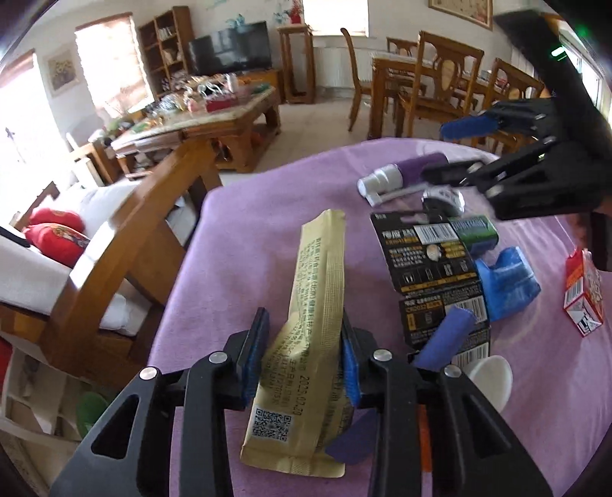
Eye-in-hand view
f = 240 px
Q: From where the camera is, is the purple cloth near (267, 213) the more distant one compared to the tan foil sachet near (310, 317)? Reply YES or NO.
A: YES
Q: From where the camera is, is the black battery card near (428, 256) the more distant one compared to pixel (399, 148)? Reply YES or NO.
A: NO
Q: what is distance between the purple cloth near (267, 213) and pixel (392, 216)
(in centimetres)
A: 9.9 centimetres
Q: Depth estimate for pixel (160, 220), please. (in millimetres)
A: 643 millimetres
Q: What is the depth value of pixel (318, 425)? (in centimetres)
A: 7.4 centimetres
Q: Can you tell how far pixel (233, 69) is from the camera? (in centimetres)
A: 249.7 centimetres
